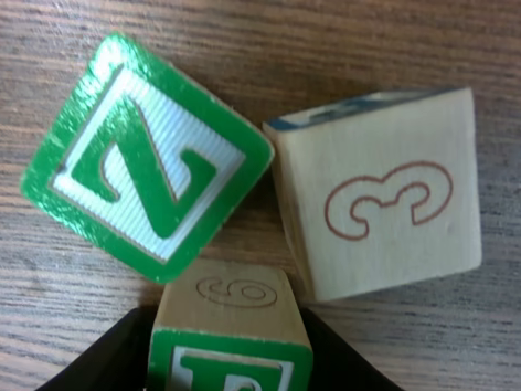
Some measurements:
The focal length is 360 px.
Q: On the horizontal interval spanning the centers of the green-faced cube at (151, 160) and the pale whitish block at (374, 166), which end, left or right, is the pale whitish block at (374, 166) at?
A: right
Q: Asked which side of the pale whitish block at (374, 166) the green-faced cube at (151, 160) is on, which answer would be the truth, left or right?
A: left
